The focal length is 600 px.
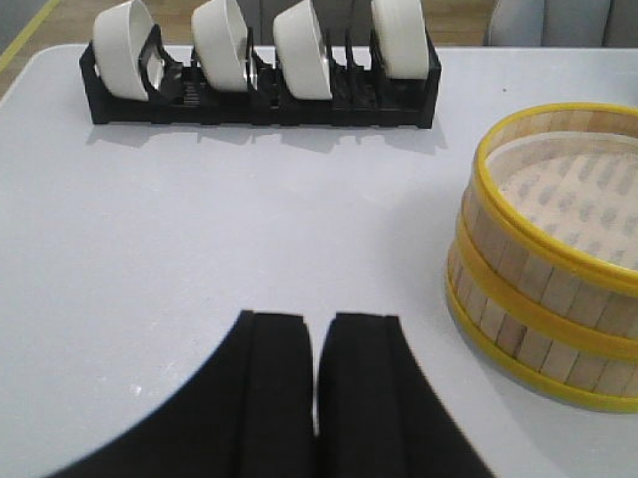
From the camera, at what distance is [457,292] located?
0.49m

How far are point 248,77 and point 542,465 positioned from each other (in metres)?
0.50

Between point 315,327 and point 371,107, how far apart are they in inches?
12.80

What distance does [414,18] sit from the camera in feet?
2.12

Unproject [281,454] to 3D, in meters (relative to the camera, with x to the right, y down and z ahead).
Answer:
(-0.005, 0.028, 0.078)

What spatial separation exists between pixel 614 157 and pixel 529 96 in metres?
0.30

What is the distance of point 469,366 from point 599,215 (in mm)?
149

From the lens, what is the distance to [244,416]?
8.4 centimetres

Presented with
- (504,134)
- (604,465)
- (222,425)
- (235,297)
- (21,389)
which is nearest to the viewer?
(222,425)

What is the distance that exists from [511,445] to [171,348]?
254mm

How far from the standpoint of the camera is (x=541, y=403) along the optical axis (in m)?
0.43

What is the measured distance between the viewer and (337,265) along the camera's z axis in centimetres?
53.5

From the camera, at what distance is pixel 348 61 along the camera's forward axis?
30.01 inches

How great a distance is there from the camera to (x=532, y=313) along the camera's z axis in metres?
0.41

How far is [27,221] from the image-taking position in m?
0.56

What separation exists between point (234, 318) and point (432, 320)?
16.1cm

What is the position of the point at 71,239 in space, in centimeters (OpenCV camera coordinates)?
(-22.6, 0.0, 54.7)

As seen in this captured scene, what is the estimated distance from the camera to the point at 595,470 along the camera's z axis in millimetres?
398

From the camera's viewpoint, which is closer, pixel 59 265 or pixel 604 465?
pixel 604 465

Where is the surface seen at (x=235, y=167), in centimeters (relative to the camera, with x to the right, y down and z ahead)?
(-9.0, -7.8, 64.3)

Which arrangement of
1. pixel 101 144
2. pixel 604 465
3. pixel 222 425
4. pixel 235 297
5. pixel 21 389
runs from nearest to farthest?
pixel 222 425 → pixel 604 465 → pixel 21 389 → pixel 235 297 → pixel 101 144

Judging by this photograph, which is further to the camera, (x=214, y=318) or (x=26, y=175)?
(x=26, y=175)

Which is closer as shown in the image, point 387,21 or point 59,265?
point 59,265
